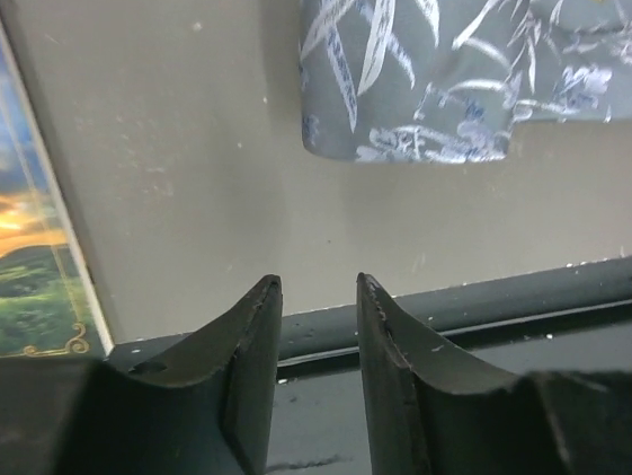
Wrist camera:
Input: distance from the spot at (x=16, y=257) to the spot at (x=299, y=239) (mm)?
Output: approx. 132 millimetres
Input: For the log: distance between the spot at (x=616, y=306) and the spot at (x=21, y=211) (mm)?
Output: approx. 305 millimetres
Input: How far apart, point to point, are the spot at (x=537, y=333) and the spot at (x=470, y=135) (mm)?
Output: approx. 148 millimetres
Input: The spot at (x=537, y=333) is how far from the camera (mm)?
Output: approx. 245 millimetres
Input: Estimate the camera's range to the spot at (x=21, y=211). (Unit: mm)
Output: approx. 194 millimetres
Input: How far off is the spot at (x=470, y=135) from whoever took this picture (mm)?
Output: approx. 148 millimetres
